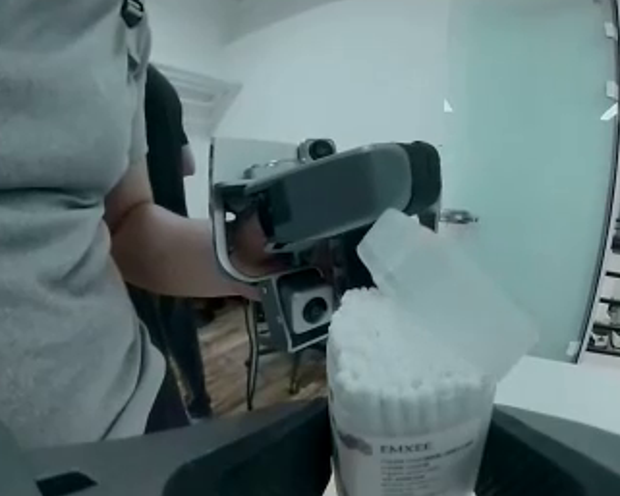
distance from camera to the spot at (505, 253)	1.328m
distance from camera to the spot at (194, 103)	2.611m
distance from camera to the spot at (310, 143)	0.205m
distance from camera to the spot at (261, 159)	0.199m
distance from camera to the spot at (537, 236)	1.196m
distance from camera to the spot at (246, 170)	0.191m
